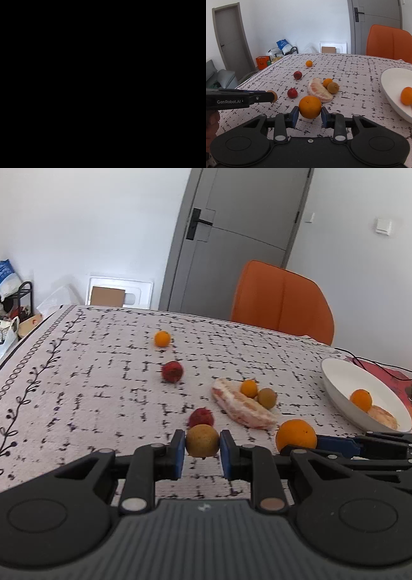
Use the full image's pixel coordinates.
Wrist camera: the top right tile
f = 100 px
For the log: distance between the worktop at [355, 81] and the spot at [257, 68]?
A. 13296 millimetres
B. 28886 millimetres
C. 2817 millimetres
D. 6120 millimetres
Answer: C.
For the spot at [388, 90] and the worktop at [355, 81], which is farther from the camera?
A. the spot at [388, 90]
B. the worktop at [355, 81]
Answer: B.
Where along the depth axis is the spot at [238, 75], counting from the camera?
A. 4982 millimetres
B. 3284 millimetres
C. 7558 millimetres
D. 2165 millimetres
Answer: D.
